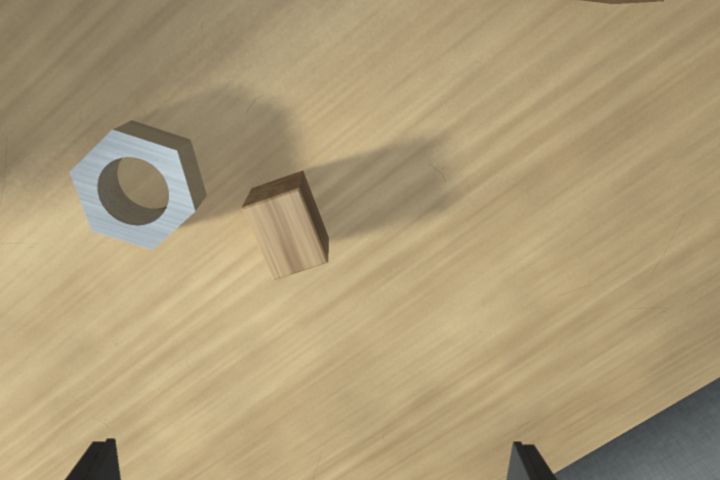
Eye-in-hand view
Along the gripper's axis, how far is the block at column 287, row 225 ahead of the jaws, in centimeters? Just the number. 10
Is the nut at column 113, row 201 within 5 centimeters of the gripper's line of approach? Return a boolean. false
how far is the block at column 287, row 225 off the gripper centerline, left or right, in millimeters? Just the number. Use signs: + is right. -11
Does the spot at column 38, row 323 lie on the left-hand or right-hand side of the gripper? left
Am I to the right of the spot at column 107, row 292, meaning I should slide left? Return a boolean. true
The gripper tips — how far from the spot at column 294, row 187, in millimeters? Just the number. 108
